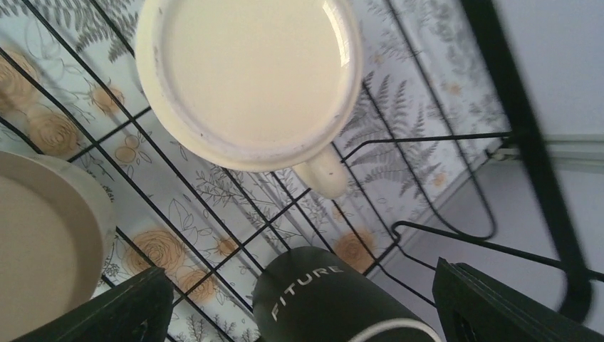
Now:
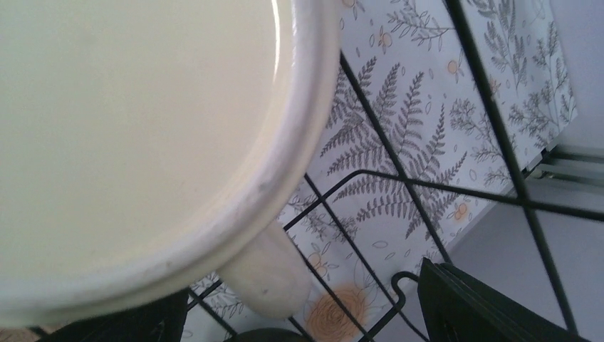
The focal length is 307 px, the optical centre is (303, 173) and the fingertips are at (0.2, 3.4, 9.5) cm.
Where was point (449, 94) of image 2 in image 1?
[424, 95]
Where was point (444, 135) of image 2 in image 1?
[423, 123]
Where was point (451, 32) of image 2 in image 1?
[423, 53]
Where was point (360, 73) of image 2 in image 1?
[365, 80]
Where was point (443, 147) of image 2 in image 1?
[423, 131]
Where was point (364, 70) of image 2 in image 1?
[367, 79]
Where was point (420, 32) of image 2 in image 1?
[402, 54]
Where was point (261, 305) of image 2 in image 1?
[327, 182]
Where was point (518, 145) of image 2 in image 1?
[478, 131]
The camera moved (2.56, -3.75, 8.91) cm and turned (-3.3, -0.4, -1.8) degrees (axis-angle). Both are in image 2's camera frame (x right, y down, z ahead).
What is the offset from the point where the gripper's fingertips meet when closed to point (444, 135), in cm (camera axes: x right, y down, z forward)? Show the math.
Match in image 1: (423, 123)
Lens distortion: small
Corrected for the turn = (423, 123) rotated by (3.3, 0.4, 1.8) degrees = (429, 108)
Disparity in y = 108 - 135 = -27 px
Pixels from centre = 108 - 173 = -65 px
Depth = (focal length * move down - pixels from centre * move ahead) / disparity = (307 * (-3.75) - (-65) * 8.91) / (-27) = (-1151.25 - (-579.15)) / (-27) = -572.1 / (-27) = 21.2 cm
Right of the camera = (x - centre x) * depth / focal length = (444 - 303) * 21.2 / 307 = 9.7 cm
Down from the camera = (y - centre y) * depth / focal length = (135 - 173) * 21.2 / 307 = -2.6 cm
From the fingertips = (right, down, depth) - fingertips = (9.7, -2.6, 21.2) - (0.2, 3.4, 9.5) = (9.5, -6.0, 11.7) cm
Between the fingers? no
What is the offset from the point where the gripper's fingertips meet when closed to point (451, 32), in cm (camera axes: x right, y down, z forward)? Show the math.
Match in image 1: (423, 53)
Lens distortion: small
Corrected for the turn = (423, 53) rotated by (3.3, 0.4, 1.8) degrees = (433, 36)
Disparity in x = 433 - 451 = -18 px
Pixels from centre = 433 - 303 = 130 px
Depth = (focal length * move right - pixels from centre * move ahead) / disparity = (307 * 2.56 - 130 * 8.91) / (-18) = (785.92 - 1158.3) / (-18) = -372.38 / (-18) = 20.7 cm
Right of the camera ~ 10.2 cm
Down from the camera ~ -9.7 cm
From the fingertips = (right, down, depth) - fingertips = (10.2, -9.7, 20.7) - (0.2, 3.4, 9.5) = (10.0, -13.1, 11.2) cm
Between the fingers? no
